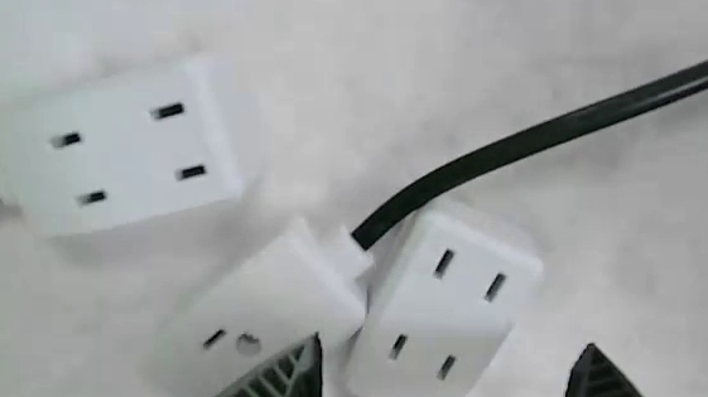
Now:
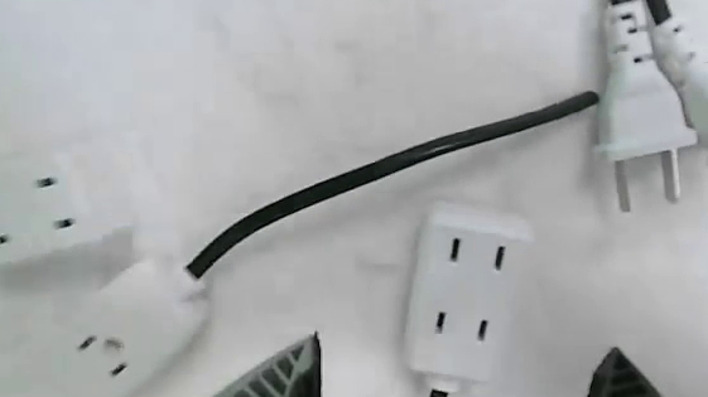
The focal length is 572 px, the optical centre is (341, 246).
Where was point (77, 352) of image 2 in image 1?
[202, 349]
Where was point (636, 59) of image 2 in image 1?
out of view
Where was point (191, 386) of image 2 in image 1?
[344, 384]
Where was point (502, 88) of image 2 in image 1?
out of view
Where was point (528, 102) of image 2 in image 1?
out of view
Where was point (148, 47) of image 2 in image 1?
out of view
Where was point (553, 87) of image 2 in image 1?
out of view
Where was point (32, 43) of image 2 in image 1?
out of view
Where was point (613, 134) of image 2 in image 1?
out of view
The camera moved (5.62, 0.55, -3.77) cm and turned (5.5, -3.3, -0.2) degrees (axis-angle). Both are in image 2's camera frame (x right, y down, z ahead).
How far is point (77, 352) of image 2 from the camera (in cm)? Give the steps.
Match in image 1: (202, 349)
Lens distortion: small
With the camera's turn undone = (202, 349) rotated by (-5.5, 3.3, 0.2) degrees = (233, 405)
Parallax in x = 233 − 77 = 156 px
Pixels from centre = 233 − 341 = -108 px
Depth = (focal length × move right − pixels from centre × move ahead) ÷ parallax = (572 × 5.62 − (-108) × (-3.77)) ÷ 156 = (3214.64 − 407.16) ÷ 156 = 2807.48 ÷ 156 = 18.0 cm
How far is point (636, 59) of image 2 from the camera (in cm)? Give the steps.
Match in image 1: out of view, so can't triangulate
Depth by eye ≈ 13.8 cm
